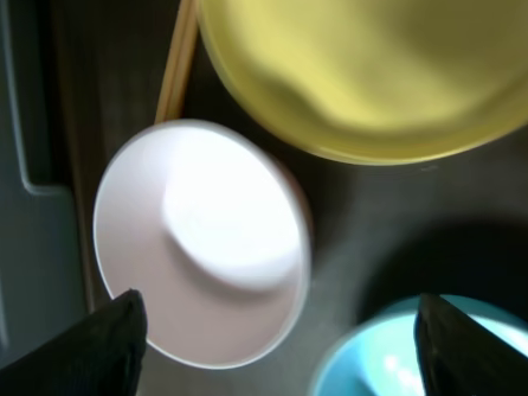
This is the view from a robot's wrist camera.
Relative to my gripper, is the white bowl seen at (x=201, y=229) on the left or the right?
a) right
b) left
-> b) left
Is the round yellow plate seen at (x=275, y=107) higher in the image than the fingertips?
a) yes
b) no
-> a) yes
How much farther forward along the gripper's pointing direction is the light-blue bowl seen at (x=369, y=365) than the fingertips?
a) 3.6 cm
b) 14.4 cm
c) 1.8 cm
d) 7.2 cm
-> d) 7.2 cm
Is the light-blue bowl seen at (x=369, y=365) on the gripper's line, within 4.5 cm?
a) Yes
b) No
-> b) No
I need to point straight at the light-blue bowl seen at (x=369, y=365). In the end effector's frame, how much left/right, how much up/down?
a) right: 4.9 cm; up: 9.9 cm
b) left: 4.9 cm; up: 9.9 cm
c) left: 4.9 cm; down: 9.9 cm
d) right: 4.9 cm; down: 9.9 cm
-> d) right: 4.9 cm; down: 9.9 cm
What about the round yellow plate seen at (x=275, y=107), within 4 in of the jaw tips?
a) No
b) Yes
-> a) No
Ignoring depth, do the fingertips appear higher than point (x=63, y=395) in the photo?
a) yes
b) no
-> a) yes
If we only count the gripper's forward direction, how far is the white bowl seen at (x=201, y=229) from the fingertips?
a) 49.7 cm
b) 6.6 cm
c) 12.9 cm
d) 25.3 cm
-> c) 12.9 cm
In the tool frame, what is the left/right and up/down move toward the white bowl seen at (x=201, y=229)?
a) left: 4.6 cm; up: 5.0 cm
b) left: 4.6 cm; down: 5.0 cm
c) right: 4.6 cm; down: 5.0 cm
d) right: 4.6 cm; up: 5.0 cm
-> b) left: 4.6 cm; down: 5.0 cm
